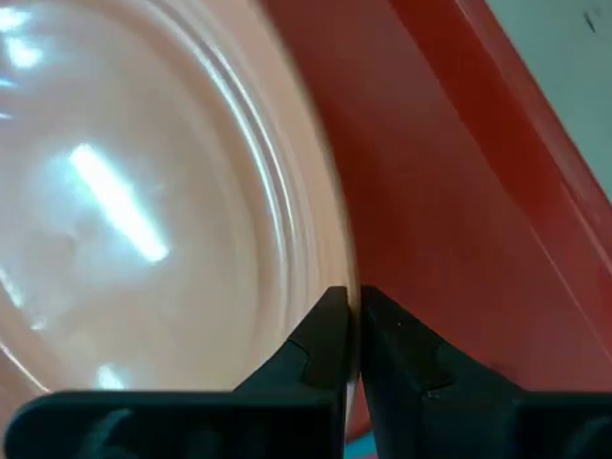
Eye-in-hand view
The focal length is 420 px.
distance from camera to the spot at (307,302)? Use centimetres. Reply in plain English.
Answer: Seen from the camera, the spot at (307,302) lies at a depth of 13.7 cm.
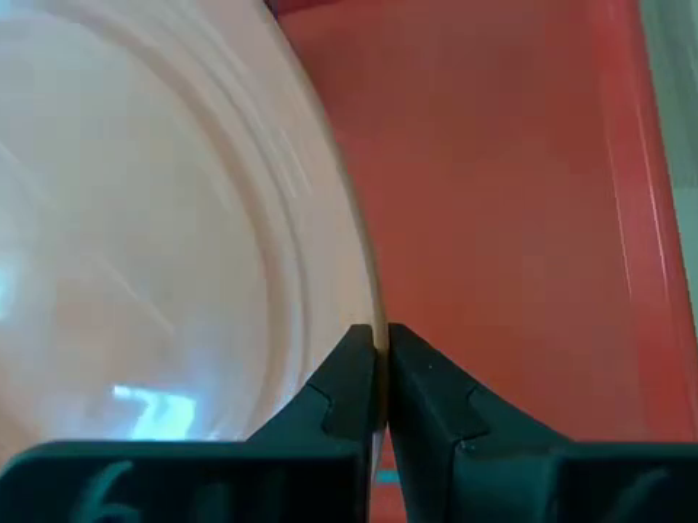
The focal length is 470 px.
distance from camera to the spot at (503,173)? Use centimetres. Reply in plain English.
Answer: Seen from the camera, the spot at (503,173) lies at a depth of 31.2 cm.
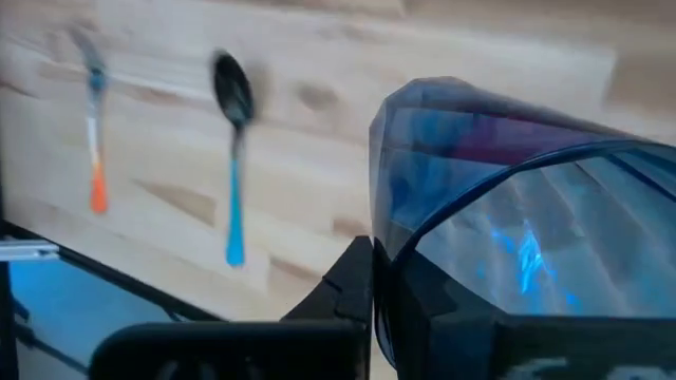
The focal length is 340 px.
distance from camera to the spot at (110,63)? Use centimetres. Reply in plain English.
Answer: Seen from the camera, the spot at (110,63) lies at a depth of 36.0 cm.
